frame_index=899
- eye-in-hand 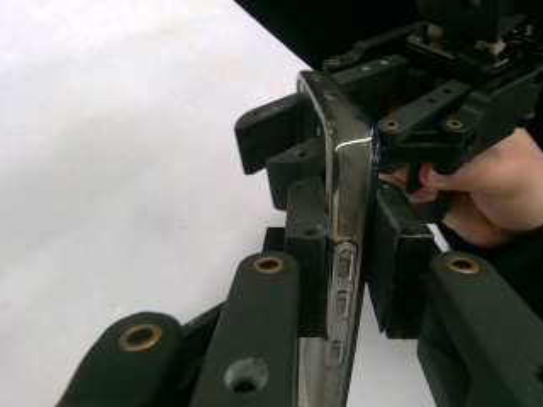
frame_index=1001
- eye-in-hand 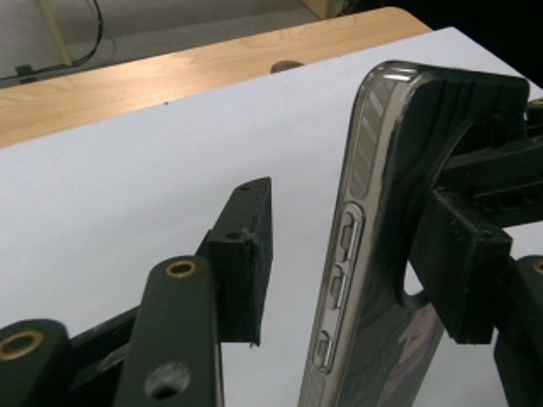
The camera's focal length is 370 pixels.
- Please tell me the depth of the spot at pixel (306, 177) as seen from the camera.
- 11.9 in
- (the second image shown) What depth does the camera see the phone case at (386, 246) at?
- 3.3 in
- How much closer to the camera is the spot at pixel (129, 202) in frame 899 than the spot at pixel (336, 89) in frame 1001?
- 4.6 in
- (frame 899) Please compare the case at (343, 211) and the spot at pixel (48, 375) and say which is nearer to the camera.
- the case at (343, 211)
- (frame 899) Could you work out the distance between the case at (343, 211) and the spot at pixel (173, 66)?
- 12.7 in
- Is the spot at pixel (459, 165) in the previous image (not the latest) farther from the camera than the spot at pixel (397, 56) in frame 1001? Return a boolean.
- false
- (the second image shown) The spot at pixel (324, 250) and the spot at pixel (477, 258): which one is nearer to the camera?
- the spot at pixel (477, 258)
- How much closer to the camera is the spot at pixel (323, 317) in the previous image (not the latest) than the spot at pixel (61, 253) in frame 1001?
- 6.5 in
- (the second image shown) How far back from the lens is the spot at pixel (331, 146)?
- 12.8 in
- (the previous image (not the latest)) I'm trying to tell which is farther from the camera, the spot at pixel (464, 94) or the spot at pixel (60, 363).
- the spot at pixel (60, 363)
